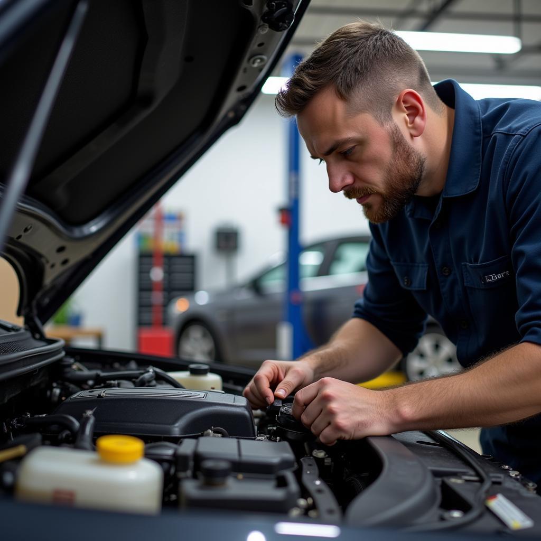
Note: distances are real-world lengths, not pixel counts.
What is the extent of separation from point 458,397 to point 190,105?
37.5 inches

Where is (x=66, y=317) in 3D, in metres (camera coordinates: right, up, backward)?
(-2.39, -0.55, -6.91)

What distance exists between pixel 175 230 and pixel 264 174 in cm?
165

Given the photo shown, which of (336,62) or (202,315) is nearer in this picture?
(336,62)

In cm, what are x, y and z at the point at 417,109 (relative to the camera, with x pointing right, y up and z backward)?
(34, 38, -138)

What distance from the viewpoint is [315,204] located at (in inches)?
364

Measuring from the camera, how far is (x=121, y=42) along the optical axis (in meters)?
1.17

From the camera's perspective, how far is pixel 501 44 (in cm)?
600

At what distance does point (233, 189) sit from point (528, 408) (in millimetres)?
8176

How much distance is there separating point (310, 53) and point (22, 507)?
1.20m

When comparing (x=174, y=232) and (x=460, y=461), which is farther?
(x=174, y=232)

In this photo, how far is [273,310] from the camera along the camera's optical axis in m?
5.21

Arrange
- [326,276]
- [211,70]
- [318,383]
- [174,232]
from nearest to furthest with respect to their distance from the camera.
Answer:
[318,383] < [211,70] < [326,276] < [174,232]

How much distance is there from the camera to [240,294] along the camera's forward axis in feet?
17.9

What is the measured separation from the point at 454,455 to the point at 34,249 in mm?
1071

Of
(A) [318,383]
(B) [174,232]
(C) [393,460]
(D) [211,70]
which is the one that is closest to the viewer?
(C) [393,460]

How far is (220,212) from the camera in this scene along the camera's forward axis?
902cm

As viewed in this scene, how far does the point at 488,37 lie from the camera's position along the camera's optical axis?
578 centimetres

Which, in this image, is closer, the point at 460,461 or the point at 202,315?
the point at 460,461

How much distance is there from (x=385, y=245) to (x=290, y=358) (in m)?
2.80

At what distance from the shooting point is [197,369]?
1.54 m

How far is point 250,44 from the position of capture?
1310 mm

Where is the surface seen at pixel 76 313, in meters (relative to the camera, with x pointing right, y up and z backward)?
(-2.46, -0.55, -7.48)
